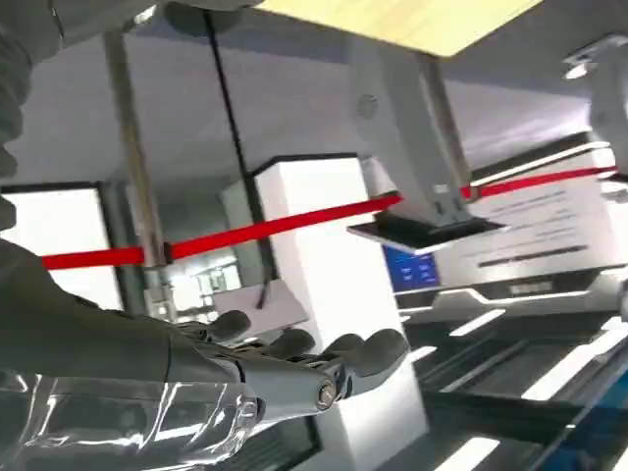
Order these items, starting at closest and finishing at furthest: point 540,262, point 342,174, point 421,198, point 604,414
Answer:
point 421,198 < point 604,414 < point 342,174 < point 540,262

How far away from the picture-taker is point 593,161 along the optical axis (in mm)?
5346

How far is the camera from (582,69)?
313.7 cm

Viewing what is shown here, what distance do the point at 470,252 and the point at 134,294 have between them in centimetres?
485.2

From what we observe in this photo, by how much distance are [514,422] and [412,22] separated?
3.368 m

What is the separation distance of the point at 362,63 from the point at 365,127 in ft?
0.705

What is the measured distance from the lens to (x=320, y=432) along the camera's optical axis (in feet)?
11.359

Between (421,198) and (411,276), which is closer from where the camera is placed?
(421,198)

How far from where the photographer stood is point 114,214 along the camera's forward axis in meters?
3.617

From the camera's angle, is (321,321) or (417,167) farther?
(321,321)

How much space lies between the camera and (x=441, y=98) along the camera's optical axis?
2.002m

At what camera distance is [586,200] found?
5296mm

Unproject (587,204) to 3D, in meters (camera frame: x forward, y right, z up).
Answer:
(5.291, 3.369, 0.380)

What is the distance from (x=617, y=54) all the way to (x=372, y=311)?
2.570m

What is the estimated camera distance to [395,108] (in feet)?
4.651

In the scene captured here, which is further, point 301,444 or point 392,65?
point 301,444

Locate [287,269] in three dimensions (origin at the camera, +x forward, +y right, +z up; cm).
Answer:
(356.1, -22.1, -28.5)

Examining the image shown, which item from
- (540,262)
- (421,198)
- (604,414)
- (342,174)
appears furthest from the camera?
(540,262)

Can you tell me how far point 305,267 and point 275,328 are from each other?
190.8 centimetres

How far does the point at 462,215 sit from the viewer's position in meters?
1.424

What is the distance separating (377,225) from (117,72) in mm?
936

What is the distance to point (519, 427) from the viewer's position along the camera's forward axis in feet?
10.085

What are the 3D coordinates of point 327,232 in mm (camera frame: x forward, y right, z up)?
(3589, 108, 28)
